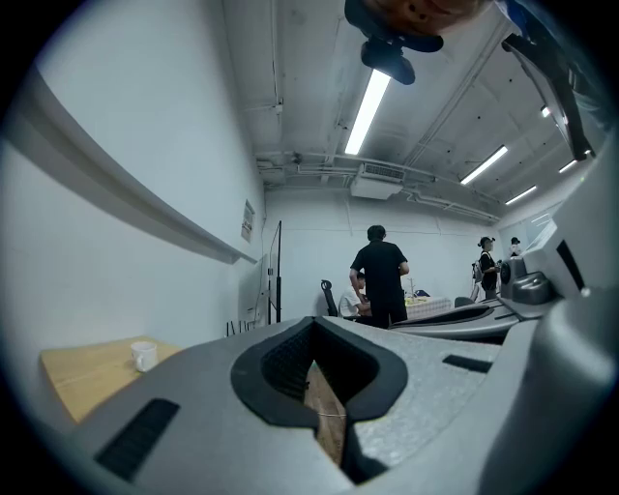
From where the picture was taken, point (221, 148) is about 1.14 m away.
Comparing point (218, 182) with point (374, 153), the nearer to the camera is point (218, 182).
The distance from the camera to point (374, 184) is 2.58 m.
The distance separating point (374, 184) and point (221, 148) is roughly 2.57 m.
